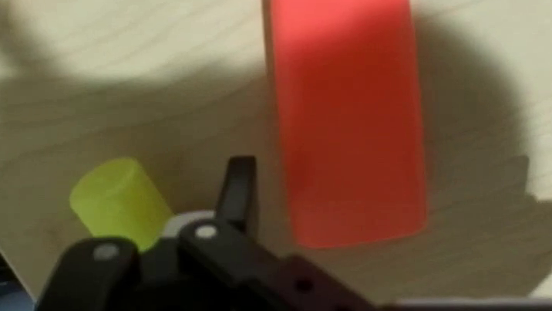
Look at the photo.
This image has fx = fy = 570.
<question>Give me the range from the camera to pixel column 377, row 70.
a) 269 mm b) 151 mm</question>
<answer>b)</answer>
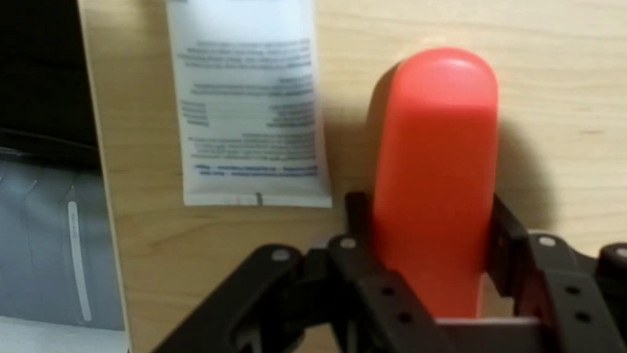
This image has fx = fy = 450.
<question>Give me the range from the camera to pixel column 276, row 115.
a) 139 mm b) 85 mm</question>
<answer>a)</answer>
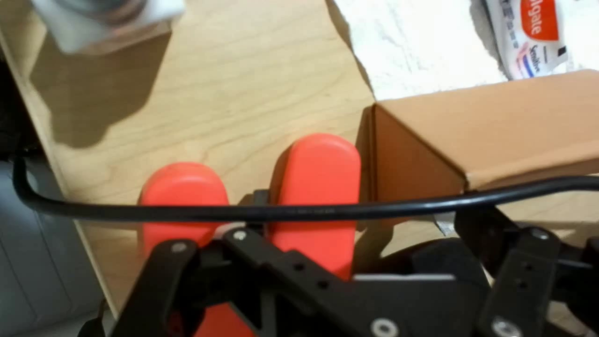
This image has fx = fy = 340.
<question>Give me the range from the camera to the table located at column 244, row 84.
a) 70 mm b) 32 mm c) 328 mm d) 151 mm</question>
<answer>d)</answer>
